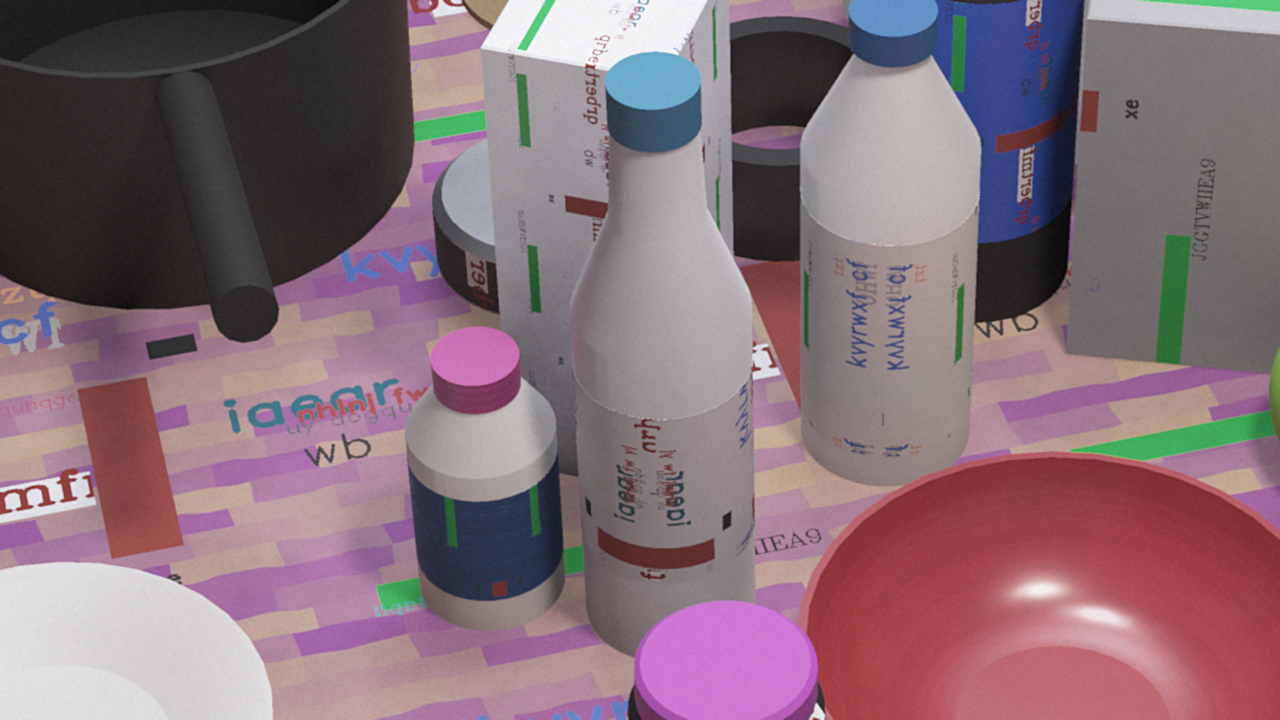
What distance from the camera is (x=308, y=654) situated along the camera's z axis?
1.288m

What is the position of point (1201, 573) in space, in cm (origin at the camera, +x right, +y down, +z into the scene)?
(19.4, 7.4, 127.4)

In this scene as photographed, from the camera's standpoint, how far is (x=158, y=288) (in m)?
1.422

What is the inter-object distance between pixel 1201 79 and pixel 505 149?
248 mm

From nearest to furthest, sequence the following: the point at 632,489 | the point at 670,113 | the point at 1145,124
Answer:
the point at 670,113
the point at 632,489
the point at 1145,124

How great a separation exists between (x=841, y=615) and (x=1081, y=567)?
9.3 centimetres

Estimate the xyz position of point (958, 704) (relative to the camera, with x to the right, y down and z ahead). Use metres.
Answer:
(0.109, 0.117, 1.256)

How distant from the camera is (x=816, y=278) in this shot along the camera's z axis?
1.296 meters

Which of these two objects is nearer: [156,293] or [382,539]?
[382,539]

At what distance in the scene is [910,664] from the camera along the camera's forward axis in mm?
1264

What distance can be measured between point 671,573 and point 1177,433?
0.727 feet

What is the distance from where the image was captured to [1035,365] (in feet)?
4.560

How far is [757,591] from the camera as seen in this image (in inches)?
51.37

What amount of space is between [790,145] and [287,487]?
0.895 ft

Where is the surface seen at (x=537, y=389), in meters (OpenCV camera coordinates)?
(-0.037, 0.011, 1.328)

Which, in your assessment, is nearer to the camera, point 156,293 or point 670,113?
point 670,113

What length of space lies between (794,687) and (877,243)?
0.213m

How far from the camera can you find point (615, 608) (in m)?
1.271

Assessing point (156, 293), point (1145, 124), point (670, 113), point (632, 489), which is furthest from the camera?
point (156, 293)

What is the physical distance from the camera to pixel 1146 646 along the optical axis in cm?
127.2

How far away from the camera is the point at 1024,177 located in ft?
4.482

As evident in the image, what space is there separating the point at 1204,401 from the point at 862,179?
19.5 centimetres

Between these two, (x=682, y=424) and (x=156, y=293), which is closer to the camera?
(x=682, y=424)
